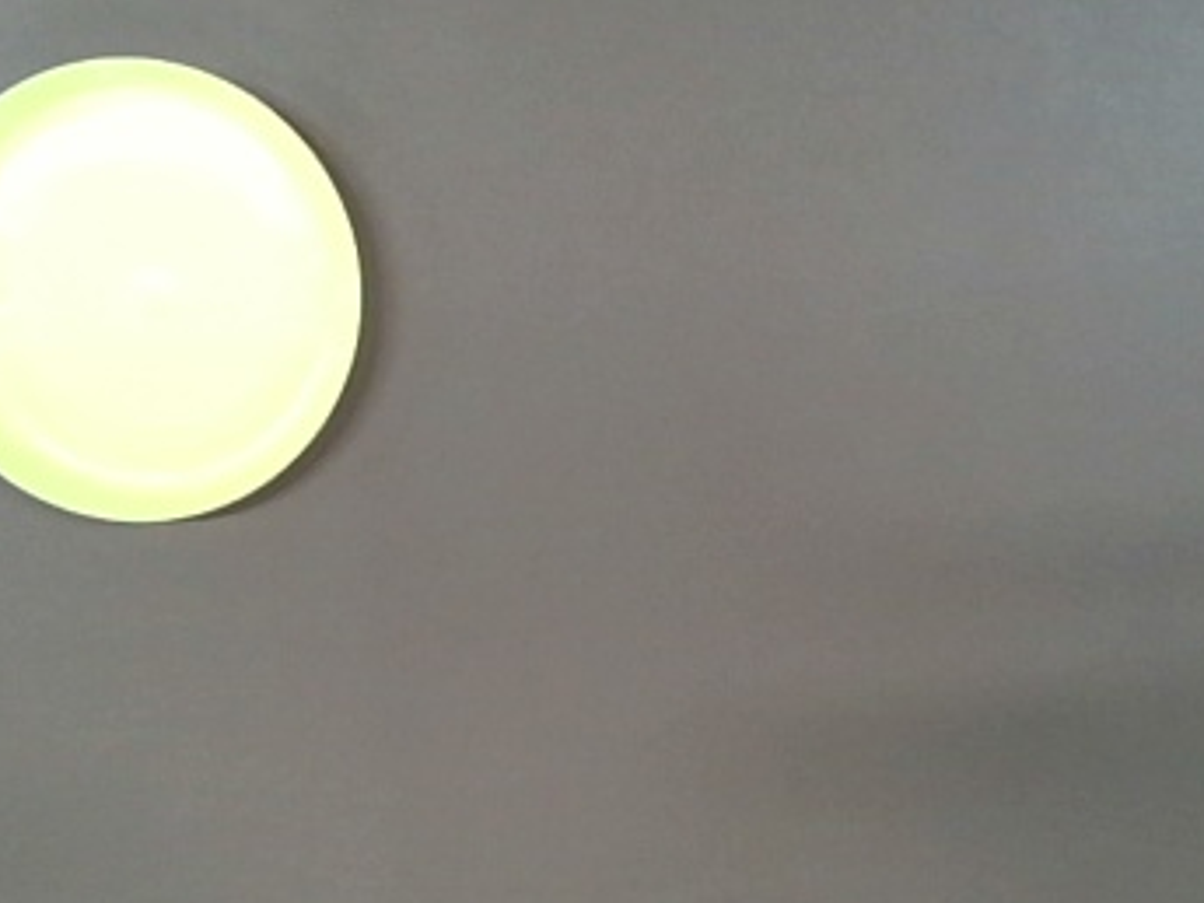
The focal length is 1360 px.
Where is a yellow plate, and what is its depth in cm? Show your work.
Pixel: (131, 264)
Endpoints: (131, 61), (131, 519)
Size in the image = 519 - 61 = 458 px
Physical size ≈ 18.4 cm
Depth = focal length * physical size / size in the image = 1360 * 18.4 / 458 = 54.6 cm
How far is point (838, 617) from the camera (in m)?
0.568
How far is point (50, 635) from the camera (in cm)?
57.5
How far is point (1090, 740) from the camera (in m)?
0.571
